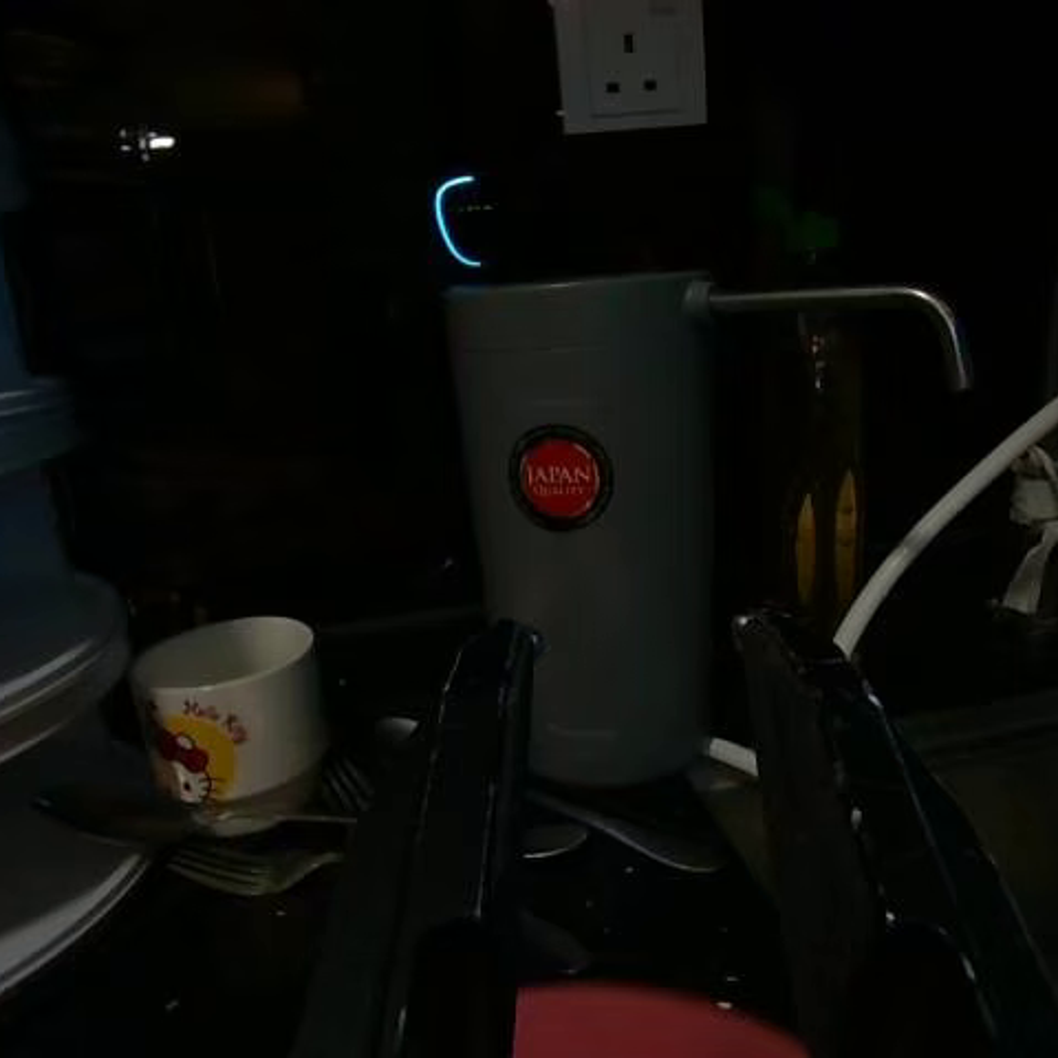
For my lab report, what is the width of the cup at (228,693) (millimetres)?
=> Roughly 75 mm.
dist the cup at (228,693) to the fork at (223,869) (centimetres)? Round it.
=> I'd say 8 cm.
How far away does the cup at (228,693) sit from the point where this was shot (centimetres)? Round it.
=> I'd say 39 cm.
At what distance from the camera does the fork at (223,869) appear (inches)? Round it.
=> Roughly 15 in.
